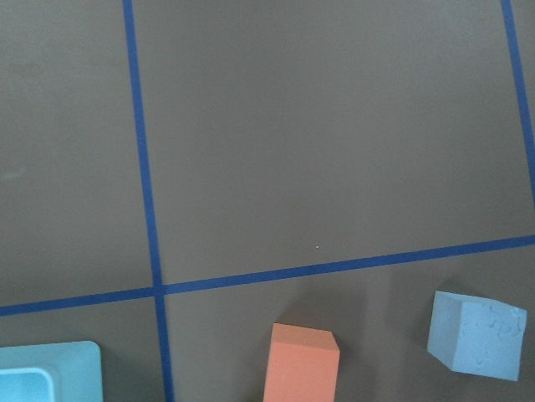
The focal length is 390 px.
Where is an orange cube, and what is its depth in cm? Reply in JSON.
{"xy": [303, 353], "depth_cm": 33.9}
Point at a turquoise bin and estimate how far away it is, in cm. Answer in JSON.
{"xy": [54, 372], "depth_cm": 29.7}
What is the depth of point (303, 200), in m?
0.412
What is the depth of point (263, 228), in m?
0.411
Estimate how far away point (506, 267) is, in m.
0.404
